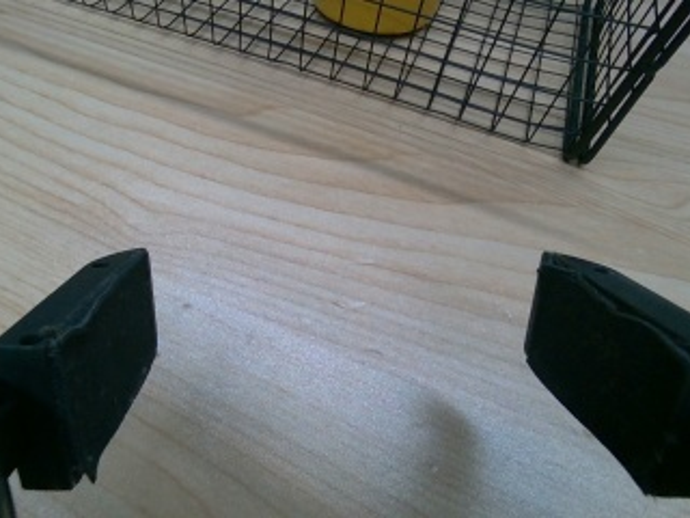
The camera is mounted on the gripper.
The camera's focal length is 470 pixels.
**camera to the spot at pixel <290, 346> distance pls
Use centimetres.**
12.1 cm

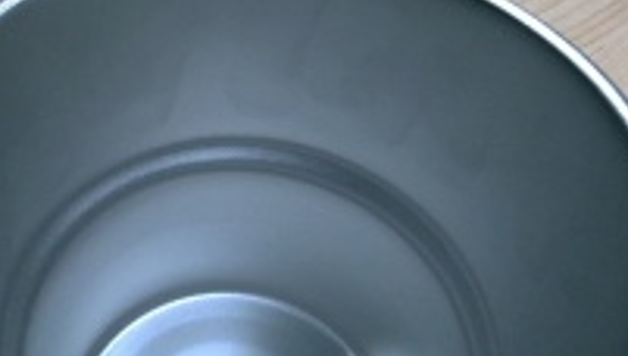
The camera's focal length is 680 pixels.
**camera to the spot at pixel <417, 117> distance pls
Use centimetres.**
9.6 cm

